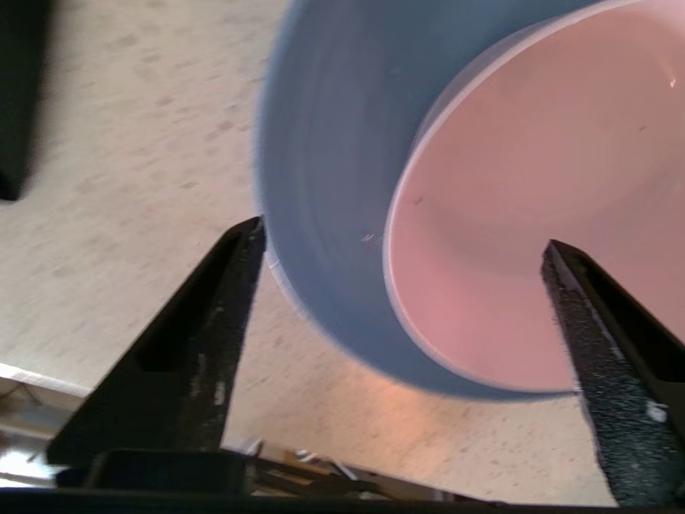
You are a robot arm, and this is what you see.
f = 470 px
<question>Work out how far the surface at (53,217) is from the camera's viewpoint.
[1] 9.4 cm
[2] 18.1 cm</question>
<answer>2</answer>
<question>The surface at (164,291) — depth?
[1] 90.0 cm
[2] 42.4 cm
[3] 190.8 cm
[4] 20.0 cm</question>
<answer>4</answer>
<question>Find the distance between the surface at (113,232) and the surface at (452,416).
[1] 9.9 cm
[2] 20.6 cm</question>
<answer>2</answer>
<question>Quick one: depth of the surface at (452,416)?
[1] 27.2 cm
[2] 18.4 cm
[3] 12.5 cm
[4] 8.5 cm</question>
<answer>1</answer>
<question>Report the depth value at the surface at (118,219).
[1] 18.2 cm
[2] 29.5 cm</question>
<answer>1</answer>
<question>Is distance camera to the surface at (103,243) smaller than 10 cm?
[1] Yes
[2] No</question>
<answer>2</answer>
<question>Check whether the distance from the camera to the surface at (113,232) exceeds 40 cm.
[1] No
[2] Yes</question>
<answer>1</answer>
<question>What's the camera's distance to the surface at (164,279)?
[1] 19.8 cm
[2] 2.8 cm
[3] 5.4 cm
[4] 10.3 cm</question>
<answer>1</answer>
